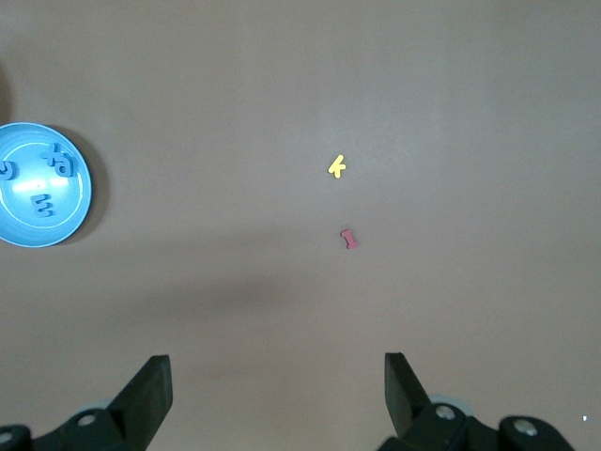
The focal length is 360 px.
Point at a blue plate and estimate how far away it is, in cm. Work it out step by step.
Pixel: (44, 174)
Endpoints: (46, 127), (46, 245)
Size in the image = 245 - 127 = 118 px
Actual size ~ 18.9 cm
Distance from the camera = focal length * actual size / size in the image = 360 * 18.9 / 118 = 57.7 cm
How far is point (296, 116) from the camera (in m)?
0.583
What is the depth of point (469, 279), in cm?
61.4
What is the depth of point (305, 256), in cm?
61.0
